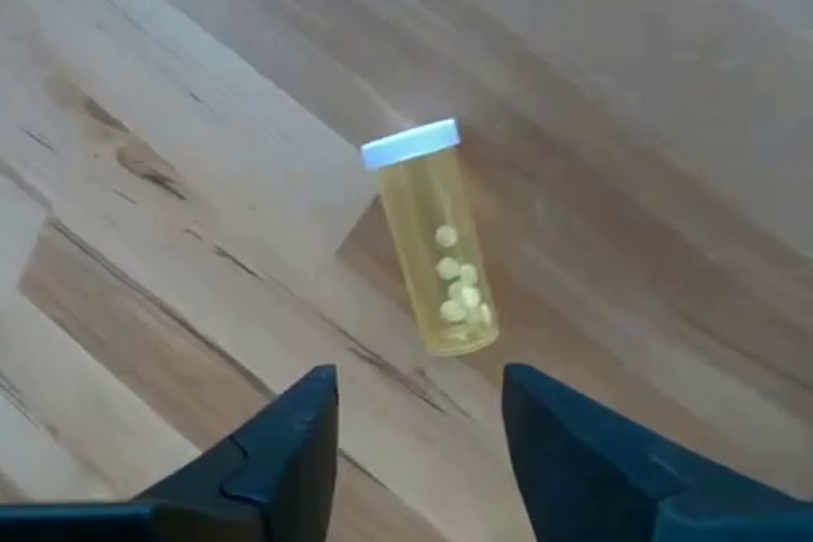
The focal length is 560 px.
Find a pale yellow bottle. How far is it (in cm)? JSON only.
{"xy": [412, 156], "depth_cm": 16.2}
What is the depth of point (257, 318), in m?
0.20
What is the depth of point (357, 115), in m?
0.17
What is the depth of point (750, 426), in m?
0.16
